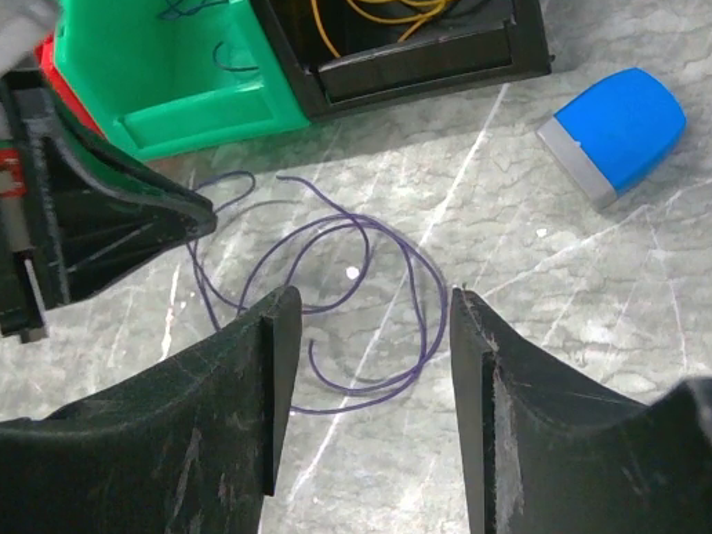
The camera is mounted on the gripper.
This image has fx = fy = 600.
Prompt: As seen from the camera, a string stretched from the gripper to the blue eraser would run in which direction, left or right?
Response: Right

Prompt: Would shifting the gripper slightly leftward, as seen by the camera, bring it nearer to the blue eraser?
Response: No

